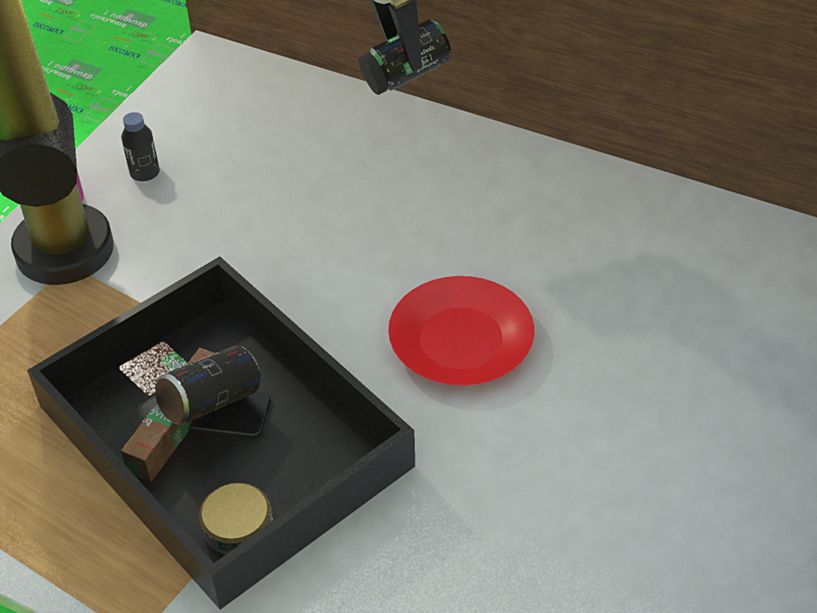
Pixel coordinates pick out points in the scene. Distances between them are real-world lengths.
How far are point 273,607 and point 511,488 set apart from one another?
1.065 ft

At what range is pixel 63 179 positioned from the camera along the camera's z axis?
5.746 feet

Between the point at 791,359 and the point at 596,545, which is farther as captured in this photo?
the point at 791,359

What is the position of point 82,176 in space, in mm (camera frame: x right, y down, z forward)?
(-500, -199, 2032)

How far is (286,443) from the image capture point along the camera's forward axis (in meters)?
1.675

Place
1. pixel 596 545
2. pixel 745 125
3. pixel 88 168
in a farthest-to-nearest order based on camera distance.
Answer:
pixel 88 168 > pixel 745 125 > pixel 596 545

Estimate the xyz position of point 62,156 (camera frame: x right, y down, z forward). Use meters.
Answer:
(-0.451, -0.195, 1.724)

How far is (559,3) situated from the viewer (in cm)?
189.1

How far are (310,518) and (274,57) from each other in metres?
0.958

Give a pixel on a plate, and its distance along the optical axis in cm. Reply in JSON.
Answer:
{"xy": [461, 330], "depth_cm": 179.8}

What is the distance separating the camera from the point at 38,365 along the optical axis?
5.502 feet

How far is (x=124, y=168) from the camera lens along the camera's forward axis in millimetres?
2042

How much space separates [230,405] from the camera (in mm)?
1708

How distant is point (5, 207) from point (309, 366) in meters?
1.489

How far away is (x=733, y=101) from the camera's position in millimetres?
1868

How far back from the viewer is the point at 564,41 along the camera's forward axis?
6.344 ft

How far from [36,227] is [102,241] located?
0.097 m

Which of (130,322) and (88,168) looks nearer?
(130,322)
